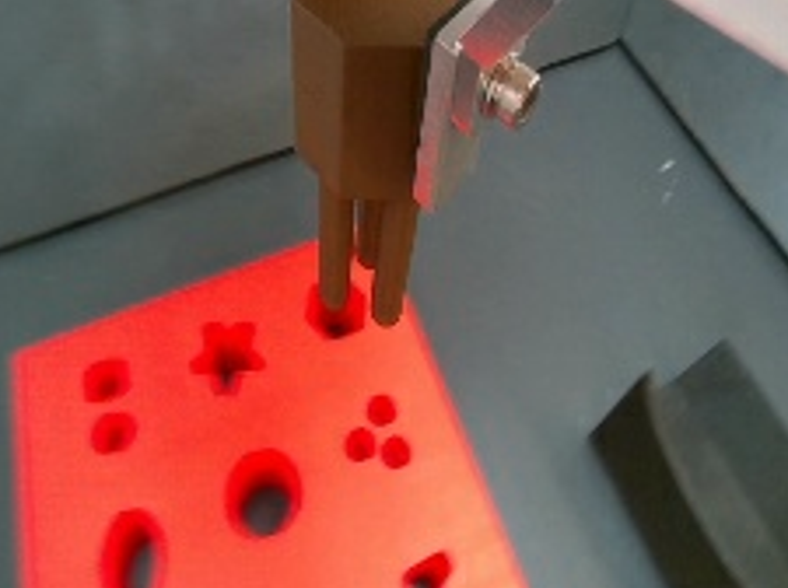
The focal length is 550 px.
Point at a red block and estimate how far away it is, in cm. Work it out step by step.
Pixel: (229, 470)
Edge pixels: (19, 456), (471, 456)
Span in the image = 471 − 19 = 452 px
Physical span ≈ 24.7 cm
Distance from the camera = focal length × physical span / span in the image = 550 × 24.7 / 452 = 30.1 cm
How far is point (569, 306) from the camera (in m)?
0.420
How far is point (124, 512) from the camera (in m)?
0.285
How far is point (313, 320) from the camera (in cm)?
37.5
